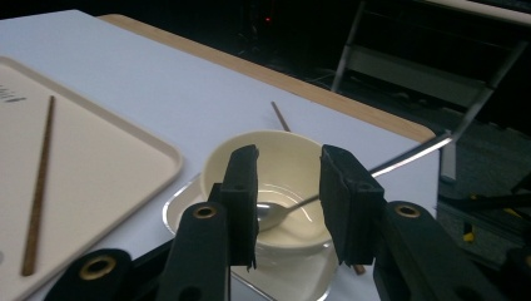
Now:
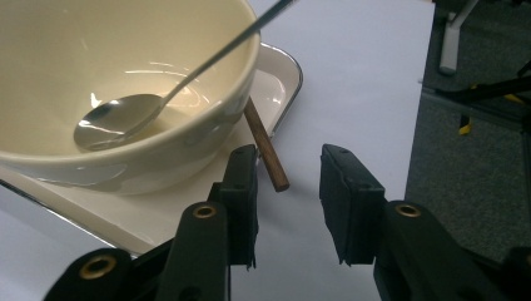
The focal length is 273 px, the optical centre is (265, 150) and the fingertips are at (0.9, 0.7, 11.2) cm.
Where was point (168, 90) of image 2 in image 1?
[289, 205]
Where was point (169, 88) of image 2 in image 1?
[289, 203]
